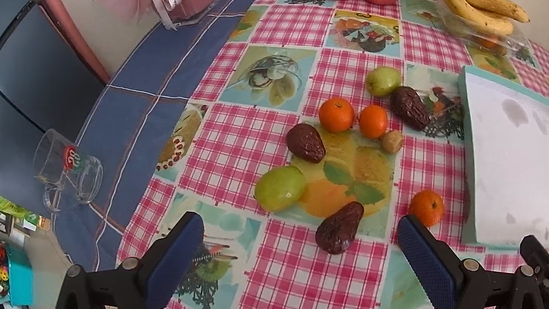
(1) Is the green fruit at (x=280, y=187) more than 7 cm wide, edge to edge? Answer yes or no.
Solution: no
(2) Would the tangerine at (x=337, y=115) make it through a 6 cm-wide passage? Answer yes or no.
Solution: yes
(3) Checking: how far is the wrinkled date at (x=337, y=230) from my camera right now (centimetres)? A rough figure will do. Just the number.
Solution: 19
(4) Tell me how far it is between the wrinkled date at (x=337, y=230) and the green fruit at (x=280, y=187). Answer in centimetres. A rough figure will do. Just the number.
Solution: 6
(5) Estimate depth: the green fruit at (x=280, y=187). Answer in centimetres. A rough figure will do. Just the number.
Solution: 21
